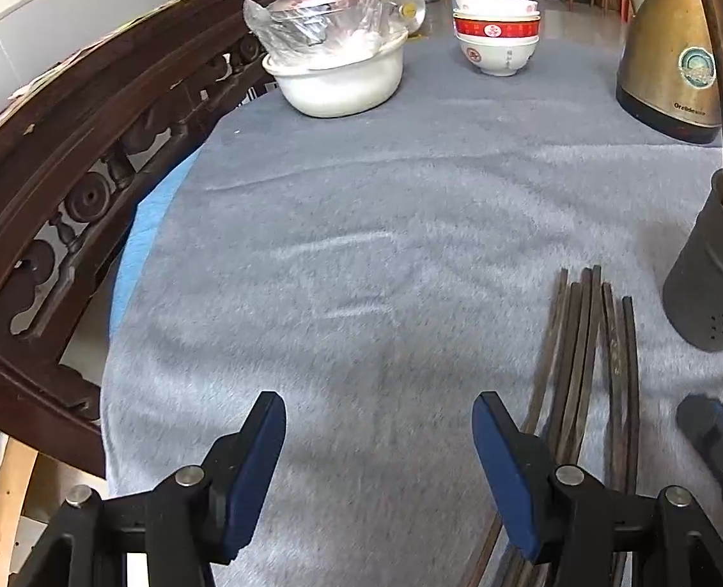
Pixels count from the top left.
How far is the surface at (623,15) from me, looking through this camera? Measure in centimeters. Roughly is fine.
247 centimeters
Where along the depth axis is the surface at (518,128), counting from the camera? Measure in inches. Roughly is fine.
15 inches
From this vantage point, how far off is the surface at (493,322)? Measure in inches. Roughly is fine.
10 inches
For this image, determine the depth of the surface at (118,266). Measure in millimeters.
393 millimeters
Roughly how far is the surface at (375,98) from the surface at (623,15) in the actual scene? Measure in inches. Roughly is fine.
162 inches
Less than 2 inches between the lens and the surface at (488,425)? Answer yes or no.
no
